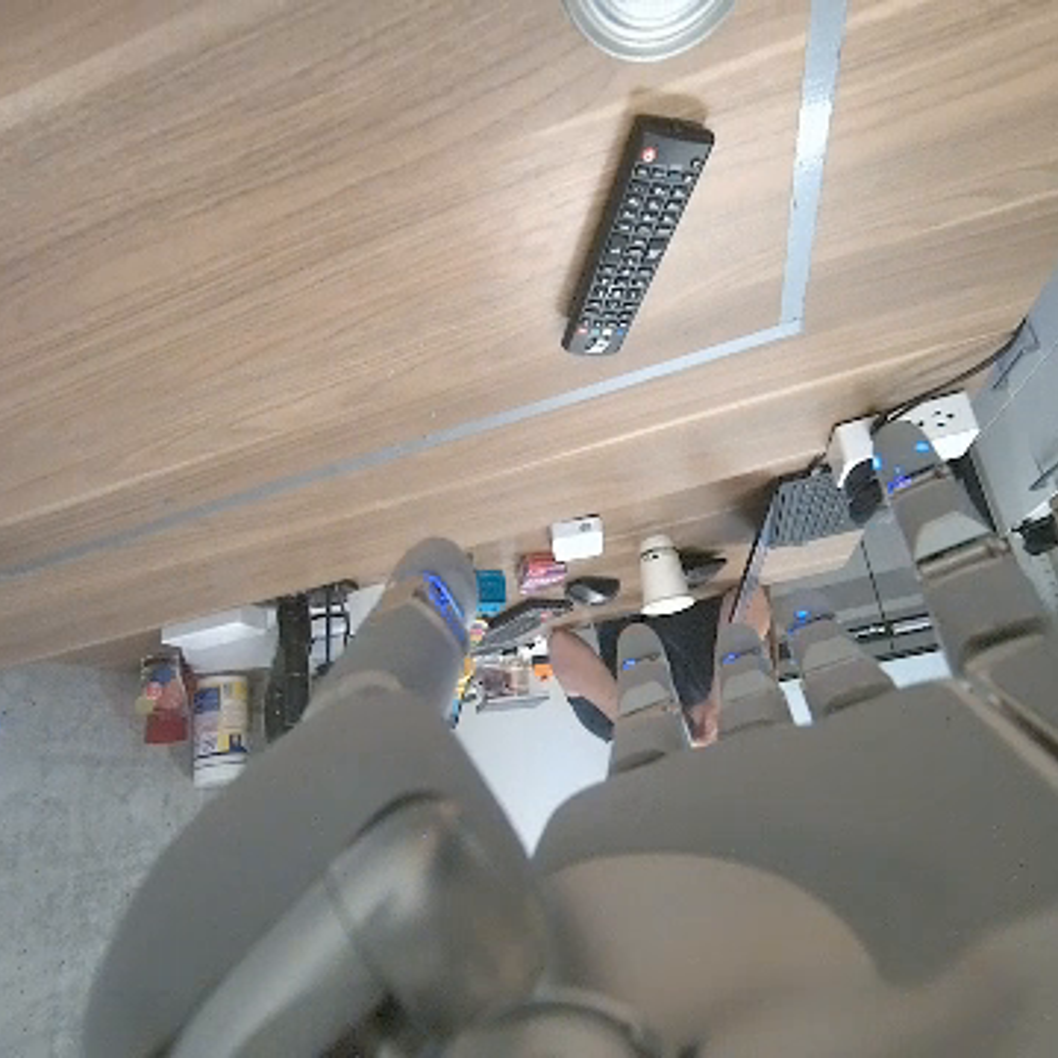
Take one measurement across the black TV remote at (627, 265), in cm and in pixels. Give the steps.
Actual size ≈ 16.2 cm
Edges: (597, 354), (677, 121)
Size in pixels = √((677 - 597)² + (354 - 121)²) = 246 px
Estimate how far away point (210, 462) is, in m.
0.596
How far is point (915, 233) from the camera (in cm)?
47.8
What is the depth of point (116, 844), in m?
1.212
